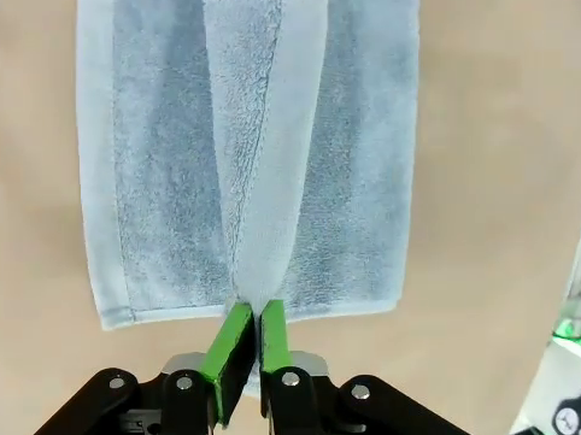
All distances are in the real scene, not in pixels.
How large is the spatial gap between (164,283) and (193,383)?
128mm

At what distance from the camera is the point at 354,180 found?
23.1 cm

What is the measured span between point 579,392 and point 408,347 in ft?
1.201

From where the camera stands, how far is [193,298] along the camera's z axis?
0.228 meters

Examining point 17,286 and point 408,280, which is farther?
point 408,280

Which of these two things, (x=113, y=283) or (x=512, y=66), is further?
(x=512, y=66)

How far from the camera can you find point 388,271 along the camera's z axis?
259 millimetres

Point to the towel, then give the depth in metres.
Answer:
[242, 95], 0.189 metres

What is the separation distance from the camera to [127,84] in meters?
0.193

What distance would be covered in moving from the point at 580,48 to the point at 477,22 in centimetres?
11.5

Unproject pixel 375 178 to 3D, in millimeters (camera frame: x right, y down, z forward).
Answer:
(46, -21, 235)

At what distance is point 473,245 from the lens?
0.282 meters

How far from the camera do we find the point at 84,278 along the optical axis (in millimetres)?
212

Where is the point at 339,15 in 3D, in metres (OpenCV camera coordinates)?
(0.027, -0.106, 0.214)

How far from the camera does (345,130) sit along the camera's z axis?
223 mm

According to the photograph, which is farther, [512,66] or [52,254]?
[512,66]

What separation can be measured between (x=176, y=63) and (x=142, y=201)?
7.0cm

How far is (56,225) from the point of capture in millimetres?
200
